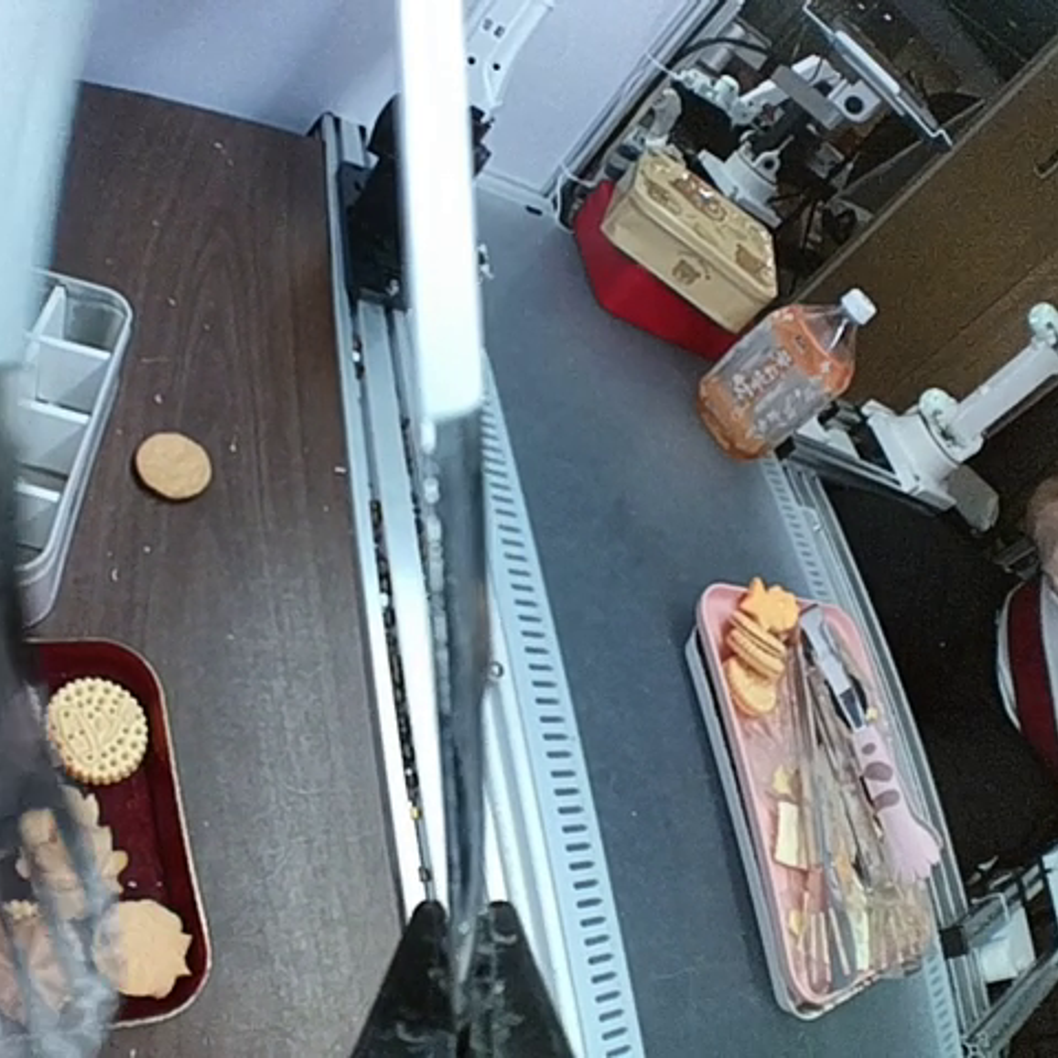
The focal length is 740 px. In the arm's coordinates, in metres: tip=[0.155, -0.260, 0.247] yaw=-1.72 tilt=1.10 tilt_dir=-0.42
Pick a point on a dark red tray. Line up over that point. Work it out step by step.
Dark red tray: pixel (139, 805)
Spot straight below the gripper: (205, 965)
Error right in the image ≈ -0.035 m
Error up in the image ≈ 0.066 m
Image right, in the arm's axes = (cos(yaw), sin(yaw)) = (cos(-1.72), sin(-1.72)) = (-0.149, -0.989)
Image up, in the arm's axes = (-sin(yaw), cos(yaw)) = (0.989, -0.149)
Move = error right · image right + error up · image up = -0.035 · (-0.149, -0.989) + 0.066 · (0.989, -0.149) = (0.070, 0.025) m
Target = tip + move = (0.155, -0.260) + (0.070, 0.025) = (0.225, -0.235) m
Distance to move = √(0.070² + 0.025²) = 0.074 m
Lined up already (within 0.02 m)? 0.074 ≥ 0.02, so no
